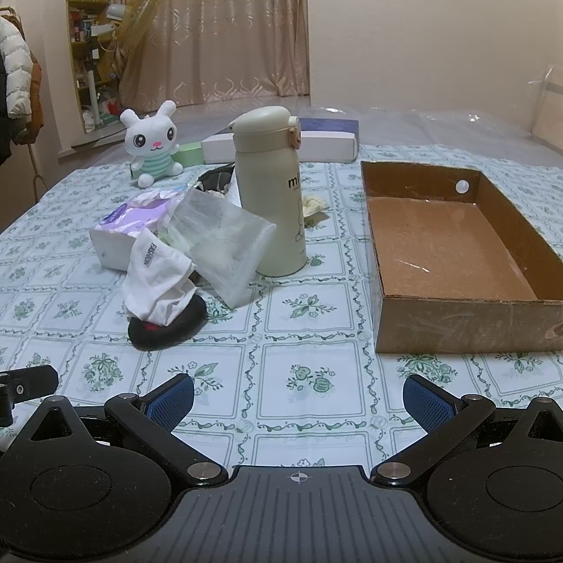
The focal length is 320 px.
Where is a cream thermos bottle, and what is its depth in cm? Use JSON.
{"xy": [266, 135], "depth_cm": 27.6}
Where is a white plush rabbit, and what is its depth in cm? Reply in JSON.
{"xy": [151, 137], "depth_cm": 57.8}
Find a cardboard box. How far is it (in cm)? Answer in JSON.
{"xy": [464, 276], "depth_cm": 34.9}
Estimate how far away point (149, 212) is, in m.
0.380
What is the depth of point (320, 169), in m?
0.631
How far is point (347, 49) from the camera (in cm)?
113.0
